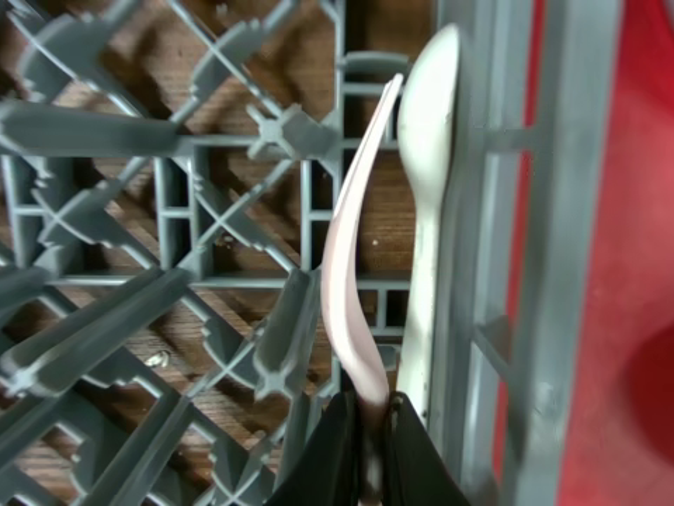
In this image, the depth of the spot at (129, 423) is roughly 0.21 m.
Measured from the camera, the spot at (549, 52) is 0.08 m away.
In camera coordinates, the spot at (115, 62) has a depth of 0.18 m.
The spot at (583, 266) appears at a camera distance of 0.08 m.
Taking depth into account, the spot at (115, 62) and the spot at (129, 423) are 0.15 m apart.
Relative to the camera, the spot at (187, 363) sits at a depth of 0.20 m.
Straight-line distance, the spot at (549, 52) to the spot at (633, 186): 0.13 m.
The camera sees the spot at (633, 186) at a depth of 0.18 m.
